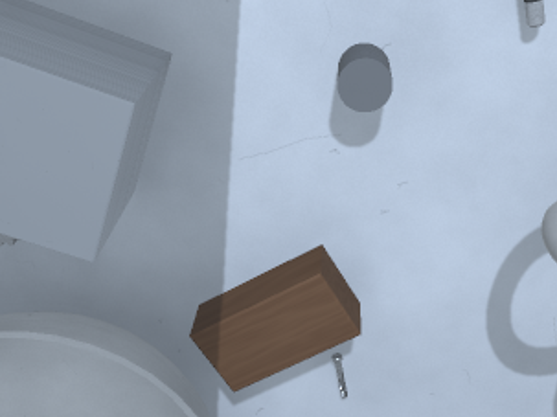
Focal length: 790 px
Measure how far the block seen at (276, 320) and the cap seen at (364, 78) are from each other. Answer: Approx. 10.3 cm.
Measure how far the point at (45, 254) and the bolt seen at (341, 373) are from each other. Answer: Approx. 13.8 cm.
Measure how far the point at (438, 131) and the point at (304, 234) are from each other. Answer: Approx. 6.9 cm.
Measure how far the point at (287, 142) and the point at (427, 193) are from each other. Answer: Approx. 6.0 cm.
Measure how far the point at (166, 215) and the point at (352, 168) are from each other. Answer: Approx. 7.9 cm.
